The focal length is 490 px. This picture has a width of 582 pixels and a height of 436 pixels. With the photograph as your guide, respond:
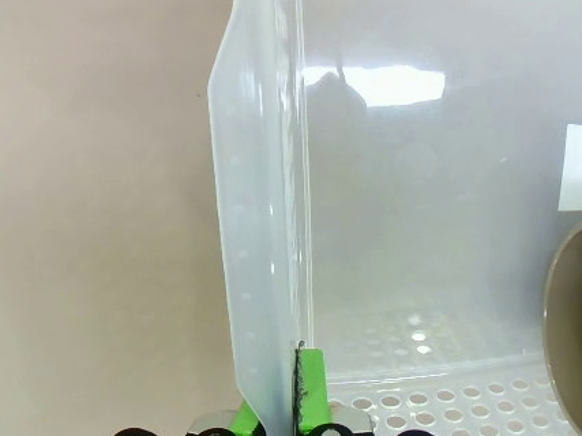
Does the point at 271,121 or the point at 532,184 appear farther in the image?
the point at 532,184

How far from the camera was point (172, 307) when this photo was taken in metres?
0.226

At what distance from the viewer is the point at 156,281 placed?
223mm

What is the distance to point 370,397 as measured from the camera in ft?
0.731

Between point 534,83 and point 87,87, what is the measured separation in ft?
0.618

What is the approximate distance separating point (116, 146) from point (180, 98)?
0.119ft

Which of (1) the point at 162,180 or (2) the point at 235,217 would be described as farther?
(1) the point at 162,180

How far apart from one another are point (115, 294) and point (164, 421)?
8.1cm

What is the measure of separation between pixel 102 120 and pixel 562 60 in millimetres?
196

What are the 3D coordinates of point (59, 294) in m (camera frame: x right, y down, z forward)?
(-0.118, 0.039, 0.230)

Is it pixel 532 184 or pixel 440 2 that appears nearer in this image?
pixel 440 2

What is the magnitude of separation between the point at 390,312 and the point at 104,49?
0.565 ft

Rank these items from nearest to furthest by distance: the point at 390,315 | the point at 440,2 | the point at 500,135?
the point at 440,2
the point at 500,135
the point at 390,315

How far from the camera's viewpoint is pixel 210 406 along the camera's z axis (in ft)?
0.802

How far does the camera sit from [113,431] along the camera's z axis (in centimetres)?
25.8

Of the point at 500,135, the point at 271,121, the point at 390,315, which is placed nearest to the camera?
the point at 271,121

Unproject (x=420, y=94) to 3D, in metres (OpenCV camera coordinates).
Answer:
(0.051, -0.049, 0.187)

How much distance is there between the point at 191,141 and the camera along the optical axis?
0.200m

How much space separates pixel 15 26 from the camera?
0.616 feet

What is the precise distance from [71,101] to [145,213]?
6.0cm

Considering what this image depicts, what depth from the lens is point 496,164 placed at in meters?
0.195

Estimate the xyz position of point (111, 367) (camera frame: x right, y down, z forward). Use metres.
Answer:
(-0.095, 0.079, 0.242)

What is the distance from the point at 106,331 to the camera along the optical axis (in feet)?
0.770
